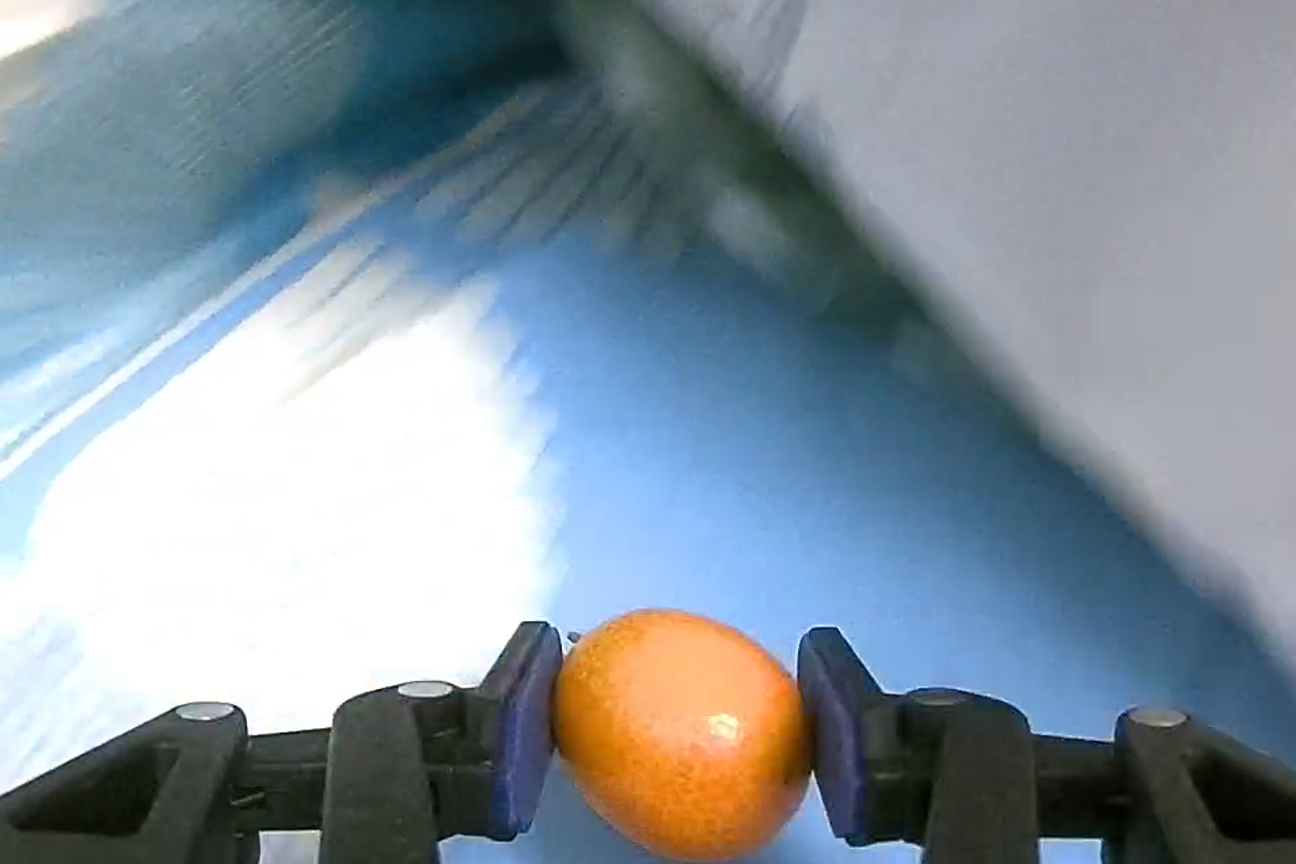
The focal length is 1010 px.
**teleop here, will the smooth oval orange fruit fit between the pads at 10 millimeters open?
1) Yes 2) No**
2

